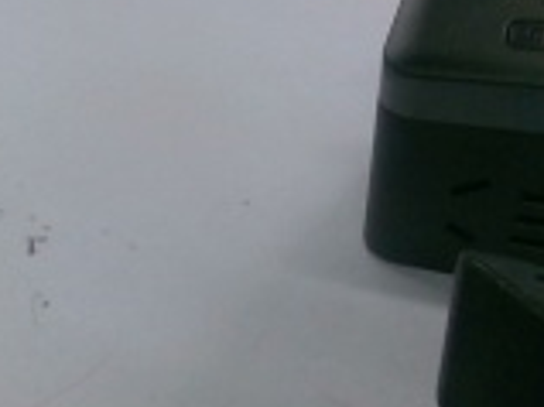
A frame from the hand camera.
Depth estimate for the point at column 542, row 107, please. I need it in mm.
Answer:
165
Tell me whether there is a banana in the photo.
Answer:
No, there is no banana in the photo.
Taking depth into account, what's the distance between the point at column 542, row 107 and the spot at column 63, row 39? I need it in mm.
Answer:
201
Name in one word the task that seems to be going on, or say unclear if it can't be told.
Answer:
Unclear
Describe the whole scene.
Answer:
A dark, box-shaped object with rounded edges, a lighter grey band and slots in its side sits on a pale surface at the right. Another dark shape is in the lower right corner, partly in front of it. The rest of the surface is mostly bare, with a few small dark specks and marks on the left.
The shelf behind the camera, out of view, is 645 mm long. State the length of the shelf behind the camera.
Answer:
The shelf behind the camera is 645 mm long.
